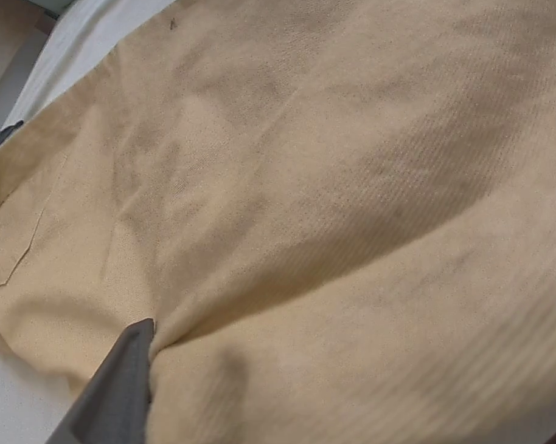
Checking: how far is the spot at 95,17 from my camera right now? Reply in plain English.
Judging by eye, the spot at 95,17 is 0.388 m from the camera.
how far away is the spot at 24,156 from the camera in this shot
Reply in plain English.
The distance from the camera to the spot at 24,156 is 0.249 m.
Which is farther away in this picture, the spot at 42,158 or the spot at 17,29? Reply in plain English.
Given the spot at 42,158 and the spot at 17,29, the farther one from the lens is the spot at 17,29.
What depth does the camera see the spot at 0,382 at? Reply in plain English.
The depth of the spot at 0,382 is 0.187 m.
How much distance separates the camera from the spot at 9,20? Reply in plain English.
Judging by eye, the spot at 9,20 is 0.729 m from the camera.
For this image, determine the depth of the spot at 154,3. Reply in plain English.
The distance between the camera and the spot at 154,3 comes out to 0.265 m.
Estimate how far the spot at 9,20 lies from the spot at 42,158 in the physical scene. Reply in plain English.
The 3D distance between the spot at 42,158 and the spot at 9,20 comes to 1.114 m.
What is the distance between the spot at 17,29 and the spot at 154,3, measured point to point? Reply in plain English.
The 3D distance between the spot at 17,29 and the spot at 154,3 comes to 1.079 m.
